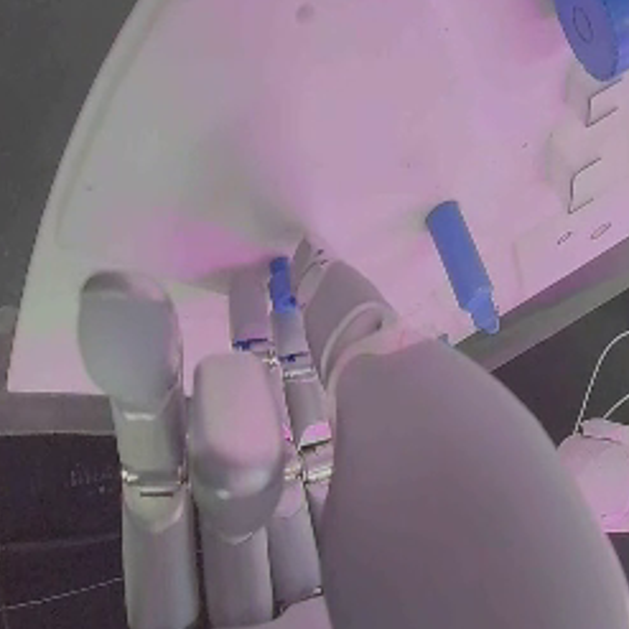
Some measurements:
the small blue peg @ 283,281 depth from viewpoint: 0.136 m
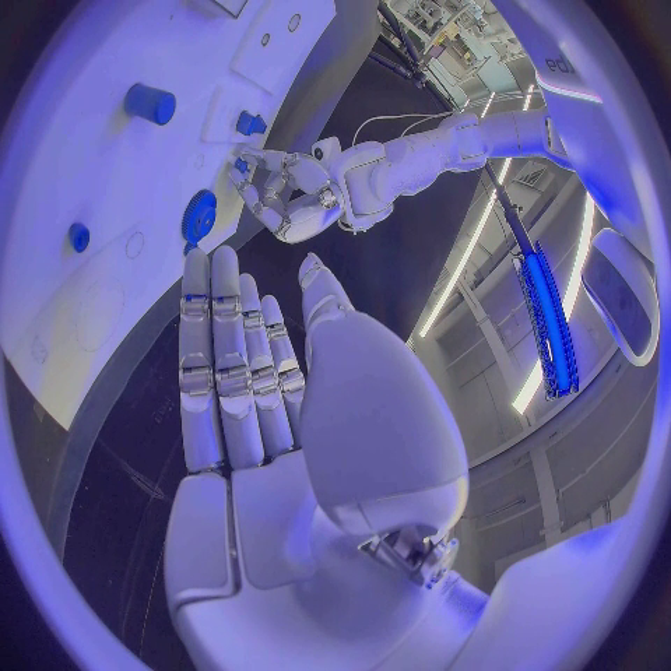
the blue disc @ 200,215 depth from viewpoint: 0.189 m
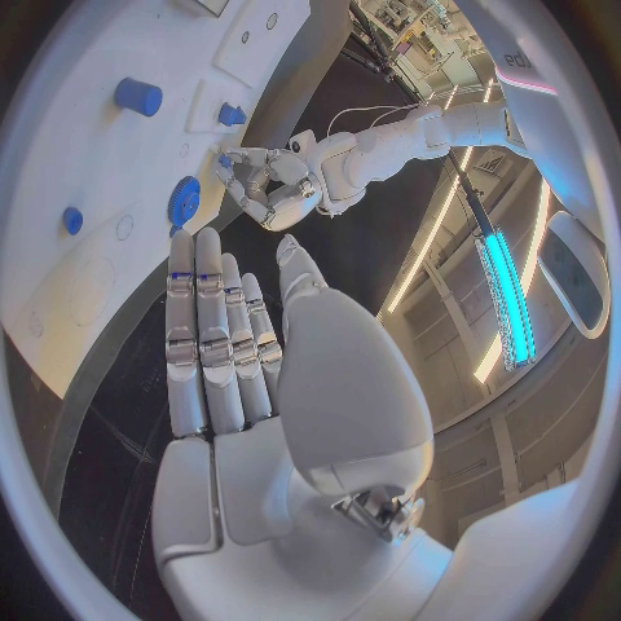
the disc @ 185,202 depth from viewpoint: 0.191 m
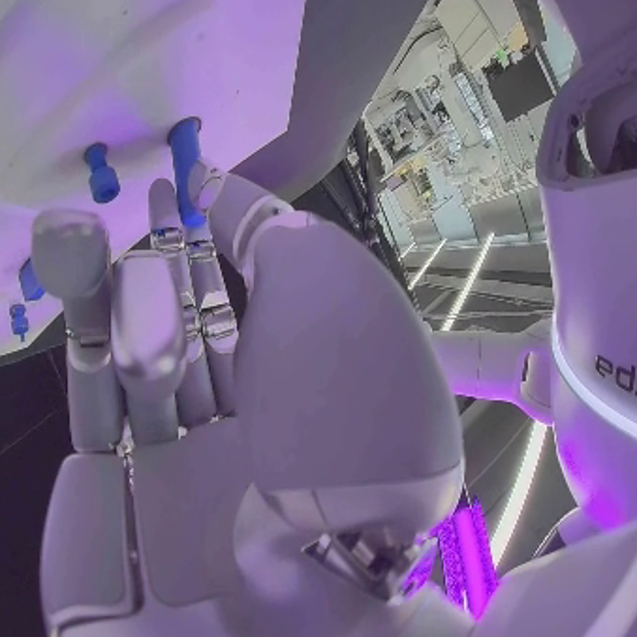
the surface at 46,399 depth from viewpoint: 0.475 m
